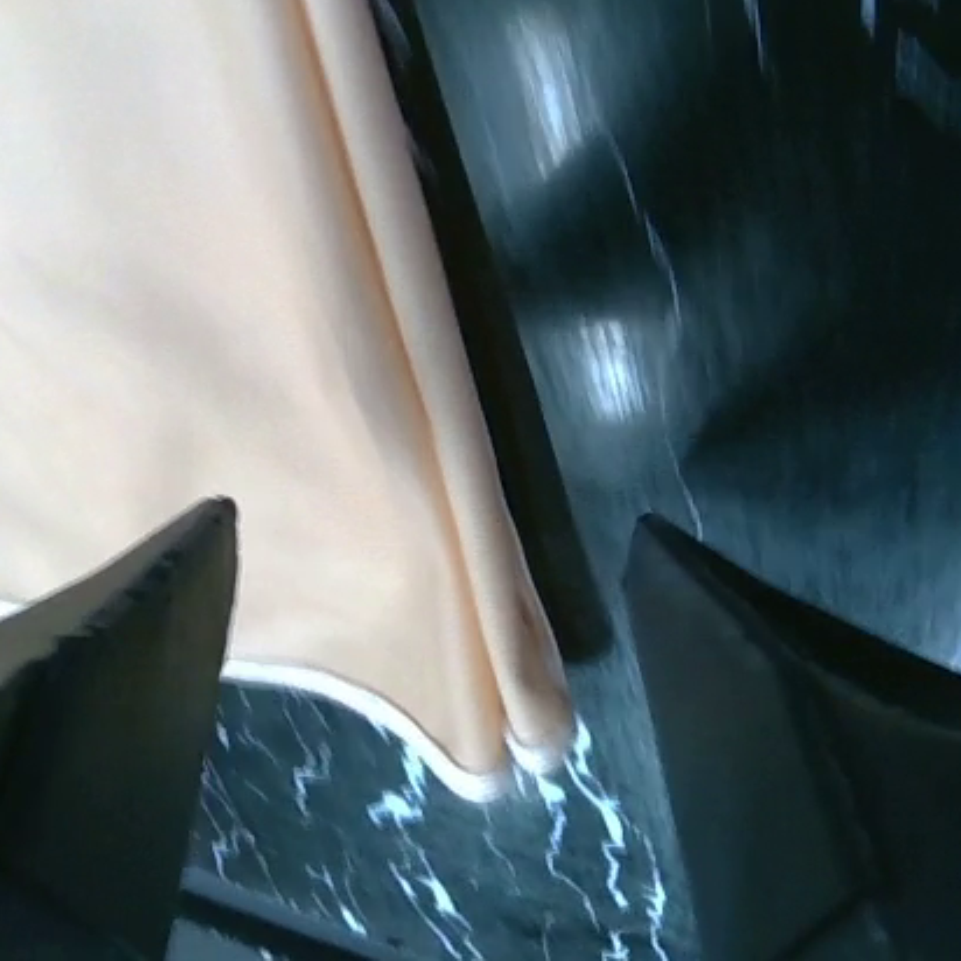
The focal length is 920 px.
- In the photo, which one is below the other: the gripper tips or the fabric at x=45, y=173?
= the gripper tips
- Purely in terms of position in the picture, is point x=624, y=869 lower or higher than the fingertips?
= lower
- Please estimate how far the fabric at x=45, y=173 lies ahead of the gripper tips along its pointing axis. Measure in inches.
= 3.0
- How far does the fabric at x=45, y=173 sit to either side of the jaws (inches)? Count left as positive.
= 3.0
